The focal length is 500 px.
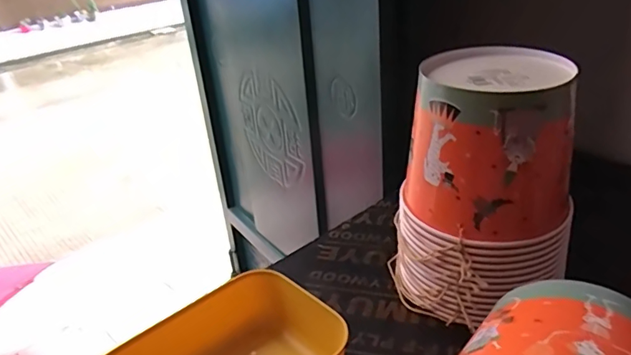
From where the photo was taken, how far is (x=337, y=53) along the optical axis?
0.79m

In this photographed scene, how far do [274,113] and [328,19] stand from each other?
11.36 inches

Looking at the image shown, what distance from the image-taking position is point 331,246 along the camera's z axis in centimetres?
61.6

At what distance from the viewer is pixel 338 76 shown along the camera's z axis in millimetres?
807

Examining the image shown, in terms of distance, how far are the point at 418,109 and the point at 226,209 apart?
1.06 metres

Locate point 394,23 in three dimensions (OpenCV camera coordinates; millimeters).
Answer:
(102, -199, 647)

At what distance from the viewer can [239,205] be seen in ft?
4.64

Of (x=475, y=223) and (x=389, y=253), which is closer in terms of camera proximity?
(x=475, y=223)

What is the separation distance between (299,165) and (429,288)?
534 mm

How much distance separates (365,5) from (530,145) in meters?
0.36

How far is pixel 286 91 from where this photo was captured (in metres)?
0.93

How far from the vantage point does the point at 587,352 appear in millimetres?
266

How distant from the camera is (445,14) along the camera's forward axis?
0.65 meters

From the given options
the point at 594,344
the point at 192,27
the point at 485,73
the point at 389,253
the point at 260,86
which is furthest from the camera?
the point at 192,27

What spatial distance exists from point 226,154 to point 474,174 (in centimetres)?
104.4

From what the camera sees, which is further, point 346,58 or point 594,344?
point 346,58

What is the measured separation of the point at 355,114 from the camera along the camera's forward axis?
2.642ft

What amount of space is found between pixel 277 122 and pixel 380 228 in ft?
1.41

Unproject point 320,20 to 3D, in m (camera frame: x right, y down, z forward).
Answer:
(0.007, -0.245, 0.781)

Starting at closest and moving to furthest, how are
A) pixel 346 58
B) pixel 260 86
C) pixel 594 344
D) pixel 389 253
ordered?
1. pixel 594 344
2. pixel 389 253
3. pixel 346 58
4. pixel 260 86

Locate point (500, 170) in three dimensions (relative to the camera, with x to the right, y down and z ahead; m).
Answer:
(0.153, -0.005, 0.415)

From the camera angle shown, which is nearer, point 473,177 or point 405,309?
point 473,177

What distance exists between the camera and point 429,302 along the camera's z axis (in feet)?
1.62
